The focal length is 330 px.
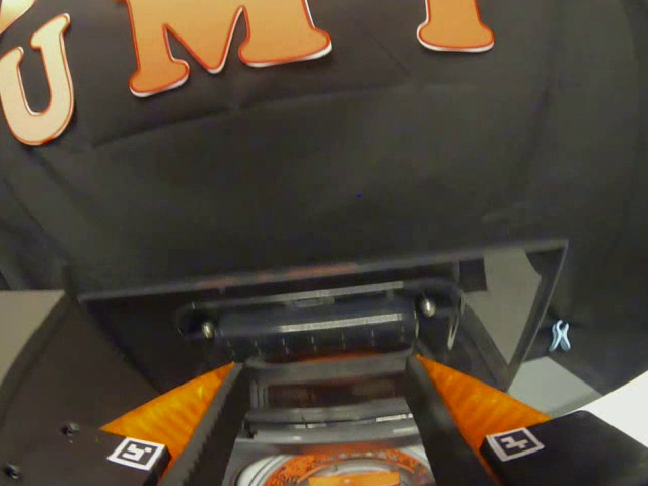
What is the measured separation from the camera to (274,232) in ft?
2.242

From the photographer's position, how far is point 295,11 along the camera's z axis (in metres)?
0.415

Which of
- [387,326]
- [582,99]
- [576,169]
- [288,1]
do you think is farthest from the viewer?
[576,169]

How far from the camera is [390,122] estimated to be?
555 millimetres

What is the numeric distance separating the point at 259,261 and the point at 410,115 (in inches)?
18.75

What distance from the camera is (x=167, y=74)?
0.467 metres

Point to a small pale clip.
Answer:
[559, 336]

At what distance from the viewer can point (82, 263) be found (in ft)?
2.383

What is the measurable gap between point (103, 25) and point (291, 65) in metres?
0.417

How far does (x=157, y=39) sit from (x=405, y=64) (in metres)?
0.458

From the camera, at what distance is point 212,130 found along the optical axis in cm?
54.5

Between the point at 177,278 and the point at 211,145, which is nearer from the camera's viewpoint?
the point at 211,145

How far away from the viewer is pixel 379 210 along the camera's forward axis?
665 mm

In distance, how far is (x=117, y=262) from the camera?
2.370 ft

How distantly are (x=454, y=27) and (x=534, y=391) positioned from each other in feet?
4.563

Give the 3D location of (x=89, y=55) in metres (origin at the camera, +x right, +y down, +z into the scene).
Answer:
(-0.473, -0.425, 0.409)

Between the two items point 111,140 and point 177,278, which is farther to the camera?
point 177,278

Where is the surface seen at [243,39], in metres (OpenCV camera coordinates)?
(-0.138, -0.399, 0.442)
